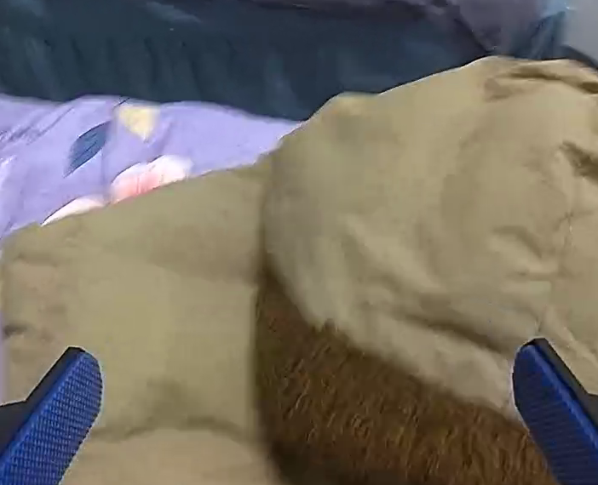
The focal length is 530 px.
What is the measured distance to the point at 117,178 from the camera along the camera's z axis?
1.349ft

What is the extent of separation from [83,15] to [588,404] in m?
0.988

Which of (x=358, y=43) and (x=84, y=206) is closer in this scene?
(x=84, y=206)

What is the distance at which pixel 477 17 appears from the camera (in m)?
0.649

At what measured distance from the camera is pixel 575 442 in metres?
0.080

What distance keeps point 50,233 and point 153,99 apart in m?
0.737

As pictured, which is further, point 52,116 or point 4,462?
point 52,116

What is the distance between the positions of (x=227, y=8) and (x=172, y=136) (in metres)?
0.393

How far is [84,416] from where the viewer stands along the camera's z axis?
0.336ft

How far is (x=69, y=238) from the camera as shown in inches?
11.24

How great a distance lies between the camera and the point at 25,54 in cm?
96.8

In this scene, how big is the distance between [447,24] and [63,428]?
0.708 m

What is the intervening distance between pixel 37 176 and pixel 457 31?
0.574m

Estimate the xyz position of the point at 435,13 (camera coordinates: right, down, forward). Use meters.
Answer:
(0.188, -0.311, 0.647)

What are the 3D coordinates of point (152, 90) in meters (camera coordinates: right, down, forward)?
(-0.283, -0.287, 0.941)

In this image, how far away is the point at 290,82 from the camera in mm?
815

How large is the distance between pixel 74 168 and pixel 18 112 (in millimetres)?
103

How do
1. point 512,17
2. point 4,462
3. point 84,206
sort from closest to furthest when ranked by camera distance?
point 4,462 → point 84,206 → point 512,17

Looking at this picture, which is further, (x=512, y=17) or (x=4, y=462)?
(x=512, y=17)

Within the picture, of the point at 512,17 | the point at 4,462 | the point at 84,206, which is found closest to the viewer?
the point at 4,462

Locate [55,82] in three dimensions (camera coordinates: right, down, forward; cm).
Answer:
(-53.3, -33.8, 100.9)

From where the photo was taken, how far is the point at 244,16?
2.432ft

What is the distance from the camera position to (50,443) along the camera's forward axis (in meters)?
0.086
